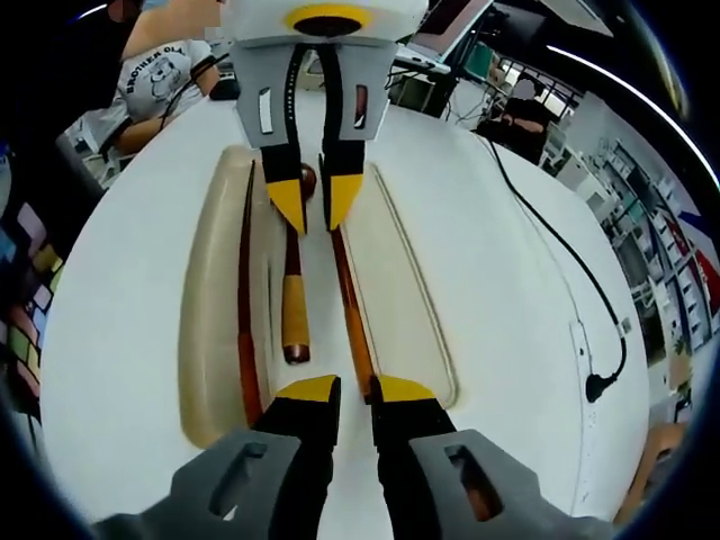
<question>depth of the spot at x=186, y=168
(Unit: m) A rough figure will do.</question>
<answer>0.19m</answer>
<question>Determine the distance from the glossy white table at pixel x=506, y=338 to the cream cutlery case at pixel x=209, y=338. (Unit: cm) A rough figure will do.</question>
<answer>22cm</answer>
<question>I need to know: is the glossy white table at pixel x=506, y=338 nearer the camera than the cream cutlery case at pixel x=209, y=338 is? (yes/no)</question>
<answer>no</answer>
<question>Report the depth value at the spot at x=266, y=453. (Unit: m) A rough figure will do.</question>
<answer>0.05m</answer>
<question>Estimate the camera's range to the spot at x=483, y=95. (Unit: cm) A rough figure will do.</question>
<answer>125cm</answer>
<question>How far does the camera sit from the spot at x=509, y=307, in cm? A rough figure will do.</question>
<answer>18cm</answer>
